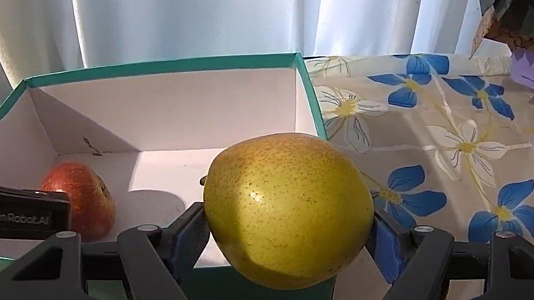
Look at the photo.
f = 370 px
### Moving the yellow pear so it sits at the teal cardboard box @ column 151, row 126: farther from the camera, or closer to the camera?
Farther

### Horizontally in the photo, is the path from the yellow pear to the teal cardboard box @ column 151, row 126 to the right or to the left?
Left

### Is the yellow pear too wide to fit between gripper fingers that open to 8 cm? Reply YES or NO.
NO

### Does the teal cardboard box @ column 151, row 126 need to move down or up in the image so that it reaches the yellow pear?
Down

